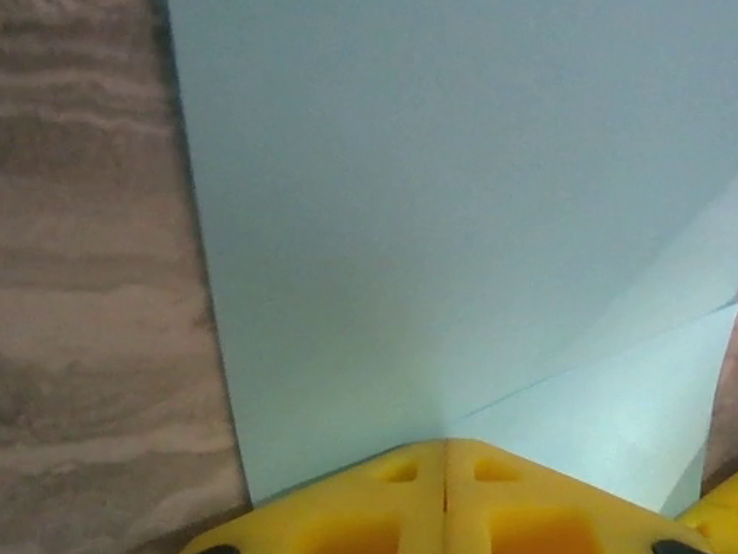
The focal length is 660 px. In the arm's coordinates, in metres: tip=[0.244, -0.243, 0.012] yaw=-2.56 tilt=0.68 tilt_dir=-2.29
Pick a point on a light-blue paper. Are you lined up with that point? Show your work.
Light-blue paper: at (483, 57)
Going straight down, the gripper lands at: (434, 471)
Offset right in the image ≈ 0.007 m
Offset up in the image ≈ 0.058 m
Image right, in the arm's axes = (cos(yaw), sin(yaw)) = (cos(-2.56), sin(-2.56)) = (-0.836, -0.549)
Image up, in the arm's axes = (-sin(yaw), cos(yaw)) = (0.549, -0.836)
Move = offset right × image right + offset up × image up = 0.007 × (-0.836, -0.549) + 0.058 × (0.549, -0.836) = (0.026, -0.052) m
Target = tip + move = (0.244, -0.243) + (0.026, -0.052) = (0.270, -0.295) m
Length of the move = √(0.026² + (-0.052)²) = 0.058 m
Lined up (within 0.02 m)? 0.058 ≥ 0.02, so no
